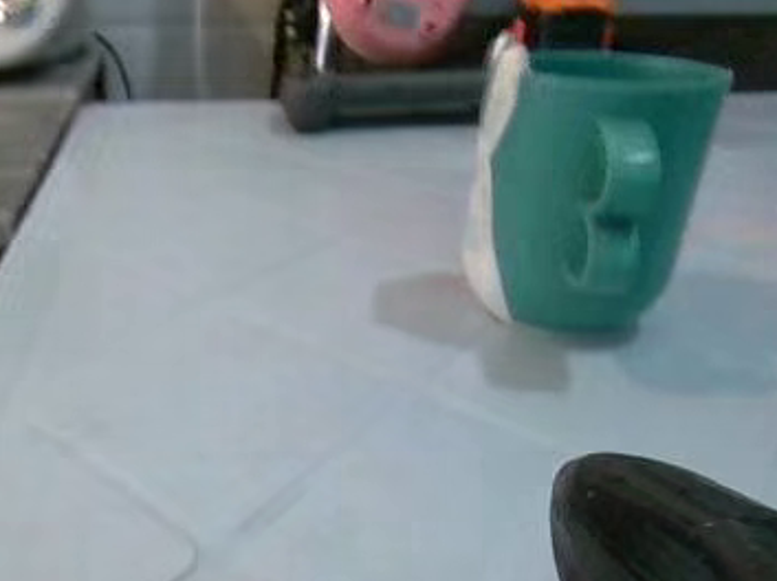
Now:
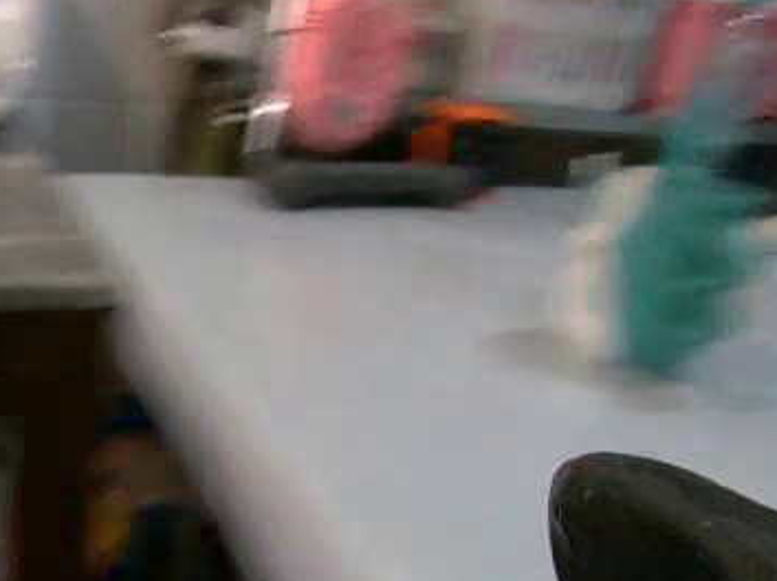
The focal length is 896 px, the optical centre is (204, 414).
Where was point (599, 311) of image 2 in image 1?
[488, 244]
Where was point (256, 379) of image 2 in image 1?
[42, 327]
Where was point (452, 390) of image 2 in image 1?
[271, 345]
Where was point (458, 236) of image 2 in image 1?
hidden
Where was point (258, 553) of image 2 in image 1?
out of view
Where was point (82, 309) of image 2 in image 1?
out of view
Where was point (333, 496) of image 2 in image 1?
out of view
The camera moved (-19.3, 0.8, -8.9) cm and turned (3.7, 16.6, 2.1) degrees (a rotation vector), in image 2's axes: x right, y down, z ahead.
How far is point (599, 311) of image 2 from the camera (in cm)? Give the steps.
Match in image 1: (488, 244)
Lens distortion: small
Without the rotation = (488, 244) rotated by (-3.7, -16.6, -2.1) degrees = (213, 305)
Disparity in x = 213 − 599 = -386 px
Pixels from centre = 213 − 204 = 9 px
Depth = (focal length × move right − pixels from centre × move ahead) ÷ disparity = (896 × (-19.3) − 9 × (-8.9)) ÷ (-386) = (-17292.8 − (-80.1)) ÷ (-386) = -17212.7 ÷ (-386) = 44.6 cm
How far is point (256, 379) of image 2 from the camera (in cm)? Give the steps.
Match in image 1: (42, 327)
Lens distortion: small
Without the rotation = (42, 327) rotated by (-3.7, -16.6, -2.1) degrees = (-251, 391)
Disparity in x = -251 − 256 = -507 px
Pixels from centre = -251 − 204 = -455 px
Depth = (focal length × move right − pixels from centre × move ahead) ÷ disparity = (896 × (-19.3) − (-455) × (-8.9)) ÷ (-507) = (-17292.8 − 4049.5) ÷ (-507) = -21342.3 ÷ (-507) = 42.1 cm
